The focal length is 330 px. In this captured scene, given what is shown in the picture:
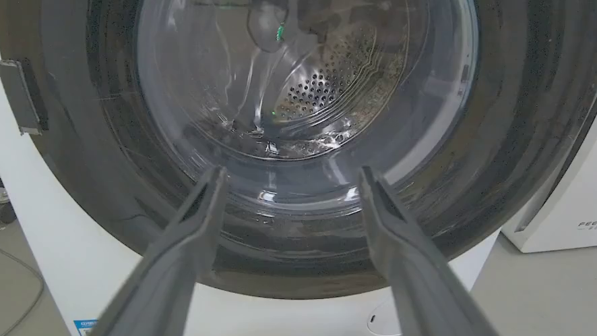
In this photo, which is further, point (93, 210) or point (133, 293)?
point (93, 210)

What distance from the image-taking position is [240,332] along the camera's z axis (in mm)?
502

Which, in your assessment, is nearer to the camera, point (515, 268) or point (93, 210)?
point (93, 210)

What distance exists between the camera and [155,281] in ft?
0.227

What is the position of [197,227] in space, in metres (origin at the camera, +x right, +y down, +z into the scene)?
(-0.026, 0.015, 0.083)

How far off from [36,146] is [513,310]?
2.736 ft

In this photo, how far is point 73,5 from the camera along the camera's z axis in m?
0.242

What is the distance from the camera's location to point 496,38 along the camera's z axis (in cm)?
29.6

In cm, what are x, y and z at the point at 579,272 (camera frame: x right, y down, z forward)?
(66.2, 24.8, 75.9)

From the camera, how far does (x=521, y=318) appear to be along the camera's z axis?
656mm

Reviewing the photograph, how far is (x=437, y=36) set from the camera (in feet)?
1.079

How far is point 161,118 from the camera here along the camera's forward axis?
328mm

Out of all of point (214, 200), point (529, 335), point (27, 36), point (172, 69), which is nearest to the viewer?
point (214, 200)

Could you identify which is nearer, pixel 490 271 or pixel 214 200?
pixel 214 200

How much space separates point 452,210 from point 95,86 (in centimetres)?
37.5

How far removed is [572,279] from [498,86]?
696 mm

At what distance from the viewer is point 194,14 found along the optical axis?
0.299 m

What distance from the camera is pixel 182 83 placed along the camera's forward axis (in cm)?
32.7

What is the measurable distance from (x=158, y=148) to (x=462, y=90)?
1.034ft

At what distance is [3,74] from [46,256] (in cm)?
23.5

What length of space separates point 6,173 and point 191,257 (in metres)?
0.360

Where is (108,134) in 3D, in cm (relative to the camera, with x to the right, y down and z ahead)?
(-17.2, -3.0, 29.5)

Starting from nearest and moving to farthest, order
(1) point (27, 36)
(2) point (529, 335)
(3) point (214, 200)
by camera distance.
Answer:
(3) point (214, 200)
(1) point (27, 36)
(2) point (529, 335)
